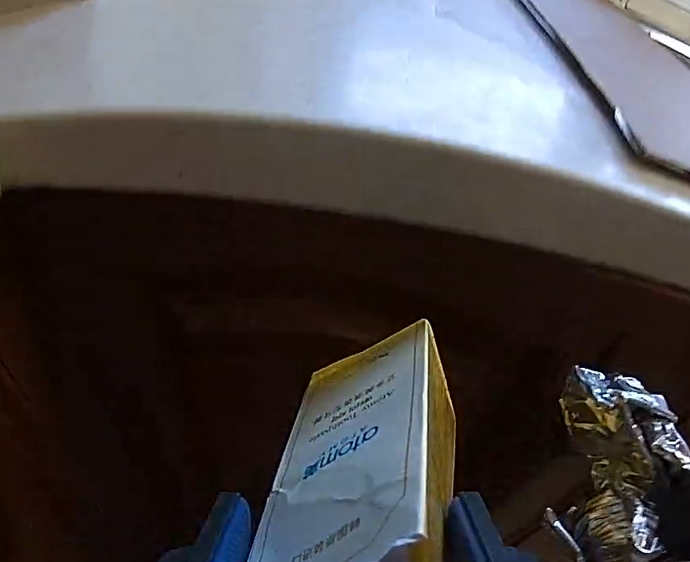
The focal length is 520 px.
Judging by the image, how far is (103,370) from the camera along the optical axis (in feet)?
1.106

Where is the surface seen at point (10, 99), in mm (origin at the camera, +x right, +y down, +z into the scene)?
(-145, -88, 184)

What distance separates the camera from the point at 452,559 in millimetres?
93

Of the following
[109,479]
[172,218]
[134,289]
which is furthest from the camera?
[109,479]

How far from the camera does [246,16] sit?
0.258 m

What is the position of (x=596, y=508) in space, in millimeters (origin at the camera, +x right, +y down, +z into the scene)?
(60, 51, 102)

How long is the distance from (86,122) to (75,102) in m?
0.013

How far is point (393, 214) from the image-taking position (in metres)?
0.200

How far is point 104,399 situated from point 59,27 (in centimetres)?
28.0

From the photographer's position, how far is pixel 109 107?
17.7cm

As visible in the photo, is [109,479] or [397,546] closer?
[397,546]

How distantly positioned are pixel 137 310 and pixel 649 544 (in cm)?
27.3

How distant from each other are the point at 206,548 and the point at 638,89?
1.030 feet

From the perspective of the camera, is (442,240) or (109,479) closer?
(442,240)

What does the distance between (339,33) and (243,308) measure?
15.5 centimetres

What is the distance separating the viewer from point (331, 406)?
13.5cm

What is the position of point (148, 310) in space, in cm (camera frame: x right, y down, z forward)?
(-11.2, 1.4, 28.0)

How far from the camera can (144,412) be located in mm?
379

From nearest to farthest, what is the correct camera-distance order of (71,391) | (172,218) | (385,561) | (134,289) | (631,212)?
(385,561)
(631,212)
(172,218)
(134,289)
(71,391)

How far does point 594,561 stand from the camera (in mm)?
96

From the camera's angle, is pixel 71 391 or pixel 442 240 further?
pixel 71 391

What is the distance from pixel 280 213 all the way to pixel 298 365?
121mm

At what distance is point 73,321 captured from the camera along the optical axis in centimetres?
29.3
